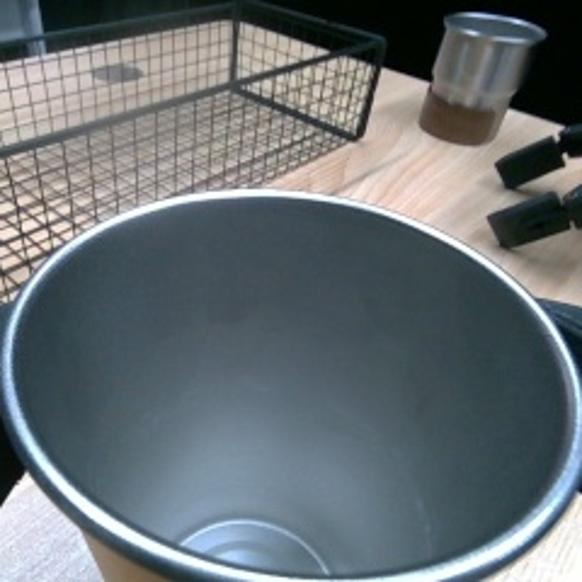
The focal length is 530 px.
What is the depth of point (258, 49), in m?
0.597
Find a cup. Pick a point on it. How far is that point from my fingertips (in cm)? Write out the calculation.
Where the fingertips would meet: at (275, 326), depth: about 11.4 cm
Cup: at (488, 42), depth: about 38.6 cm
Forward = object depth - fingertip depth = 38.6 - 11.4 = 27.2 cm
Right of the fingertips: about 18.1 cm
Down from the fingertips: about -19.2 cm
Straight-line distance = sqrt(forward^2 + right^2 + down^2) = sqrt(27.2^2 + 18.1^2 + (-19.2)^2) = 37.9 cm
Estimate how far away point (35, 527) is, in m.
0.175
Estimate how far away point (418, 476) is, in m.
0.101
